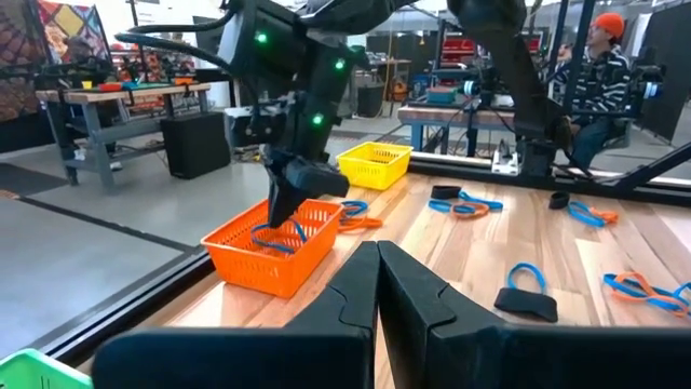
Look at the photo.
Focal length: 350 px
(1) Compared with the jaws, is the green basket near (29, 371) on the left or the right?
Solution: left
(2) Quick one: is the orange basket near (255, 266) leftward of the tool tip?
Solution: yes
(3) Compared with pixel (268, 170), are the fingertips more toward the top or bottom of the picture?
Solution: bottom
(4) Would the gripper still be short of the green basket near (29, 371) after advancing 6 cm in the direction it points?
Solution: yes
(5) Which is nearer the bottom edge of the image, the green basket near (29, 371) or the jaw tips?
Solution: the green basket near (29, 371)
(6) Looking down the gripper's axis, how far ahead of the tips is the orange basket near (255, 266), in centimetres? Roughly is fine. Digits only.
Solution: 21
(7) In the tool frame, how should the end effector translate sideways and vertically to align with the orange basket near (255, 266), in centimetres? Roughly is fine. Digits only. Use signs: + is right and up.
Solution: [-10, -13]
